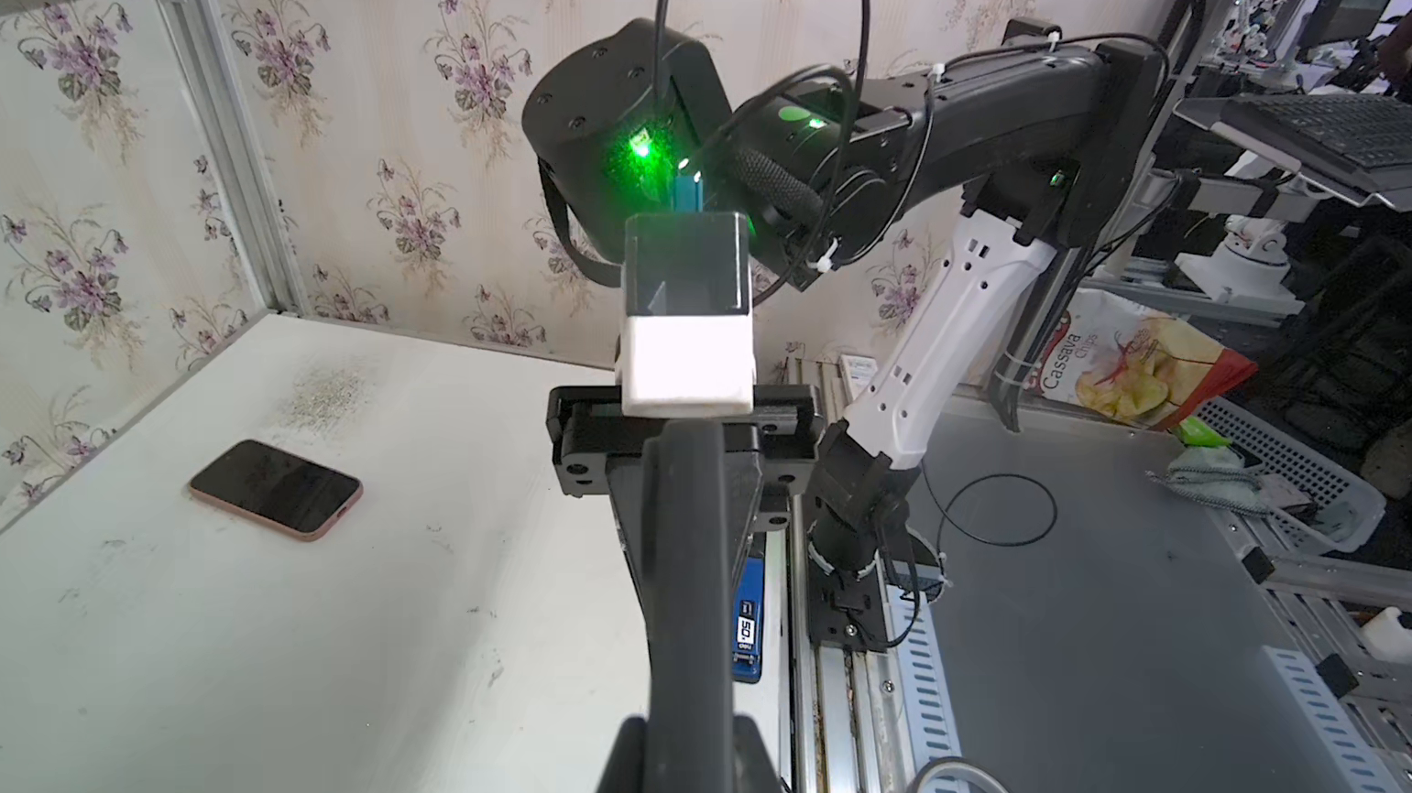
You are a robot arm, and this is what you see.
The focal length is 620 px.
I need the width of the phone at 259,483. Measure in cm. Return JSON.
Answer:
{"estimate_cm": 7.4}
